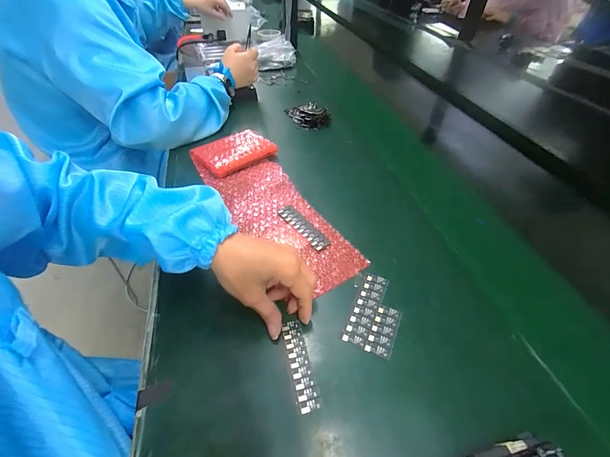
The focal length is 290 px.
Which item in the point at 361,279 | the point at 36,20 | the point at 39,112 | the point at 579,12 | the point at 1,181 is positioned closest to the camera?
the point at 1,181

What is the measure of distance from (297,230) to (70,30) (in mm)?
502

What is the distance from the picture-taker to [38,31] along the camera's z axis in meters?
0.476

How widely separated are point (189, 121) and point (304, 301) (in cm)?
43.8

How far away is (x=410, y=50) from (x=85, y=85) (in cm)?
127.6

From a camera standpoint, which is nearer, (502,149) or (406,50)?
(502,149)

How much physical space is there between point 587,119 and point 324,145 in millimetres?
656

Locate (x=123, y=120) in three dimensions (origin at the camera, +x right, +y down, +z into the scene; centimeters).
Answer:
(-32.1, -19.2, 52.2)

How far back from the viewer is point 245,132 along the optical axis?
0.563 m

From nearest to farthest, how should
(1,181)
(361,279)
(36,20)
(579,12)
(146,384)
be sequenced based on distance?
(1,181)
(146,384)
(361,279)
(36,20)
(579,12)

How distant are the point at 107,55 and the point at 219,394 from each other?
0.558 meters

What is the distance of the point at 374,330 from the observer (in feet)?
1.047

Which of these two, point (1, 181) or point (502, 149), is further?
point (502, 149)

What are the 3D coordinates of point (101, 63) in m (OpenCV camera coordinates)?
(-0.342, -0.278, 0.494)

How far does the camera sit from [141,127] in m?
0.534

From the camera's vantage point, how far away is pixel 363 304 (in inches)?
13.44

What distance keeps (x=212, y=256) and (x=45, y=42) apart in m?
0.510

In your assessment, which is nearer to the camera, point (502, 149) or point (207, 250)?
point (207, 250)

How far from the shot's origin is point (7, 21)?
0.492 m

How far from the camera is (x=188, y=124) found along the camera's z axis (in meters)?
0.561

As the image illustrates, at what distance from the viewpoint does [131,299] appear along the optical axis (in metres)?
1.051

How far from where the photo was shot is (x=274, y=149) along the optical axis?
53.9 centimetres

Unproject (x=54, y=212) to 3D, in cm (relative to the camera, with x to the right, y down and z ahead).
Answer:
(-24.5, -1.5, 28.8)
